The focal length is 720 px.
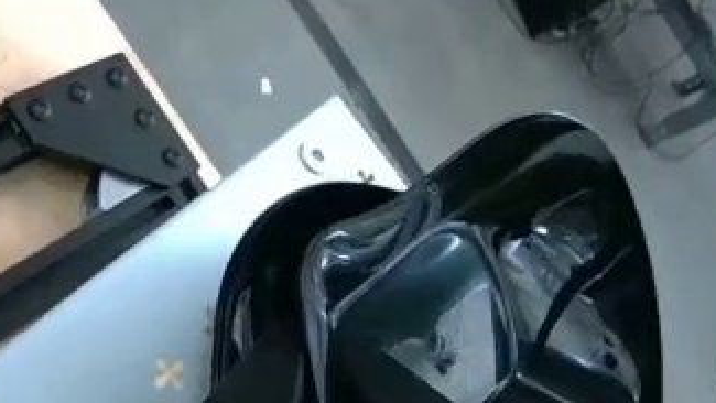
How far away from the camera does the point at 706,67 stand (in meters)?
2.851

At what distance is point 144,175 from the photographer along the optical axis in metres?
0.283

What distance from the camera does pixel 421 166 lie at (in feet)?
6.199

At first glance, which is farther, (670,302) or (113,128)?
(670,302)

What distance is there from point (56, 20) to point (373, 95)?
1.586 metres

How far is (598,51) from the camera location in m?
2.812

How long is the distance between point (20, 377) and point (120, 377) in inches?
0.73

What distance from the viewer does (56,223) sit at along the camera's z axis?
270mm

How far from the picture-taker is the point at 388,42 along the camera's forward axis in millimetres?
2017

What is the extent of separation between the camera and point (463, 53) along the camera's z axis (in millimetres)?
2247

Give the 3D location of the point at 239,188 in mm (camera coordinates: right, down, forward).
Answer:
(-28, -3, 165)

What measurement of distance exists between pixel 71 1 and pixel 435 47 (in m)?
1.907

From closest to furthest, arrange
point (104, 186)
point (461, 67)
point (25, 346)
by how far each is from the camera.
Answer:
point (25, 346), point (104, 186), point (461, 67)

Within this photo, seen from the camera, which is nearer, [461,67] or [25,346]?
[25,346]

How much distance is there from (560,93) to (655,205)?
1.776 ft

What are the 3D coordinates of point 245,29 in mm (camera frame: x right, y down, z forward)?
(-264, -397, 1659)

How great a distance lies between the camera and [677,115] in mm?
2824
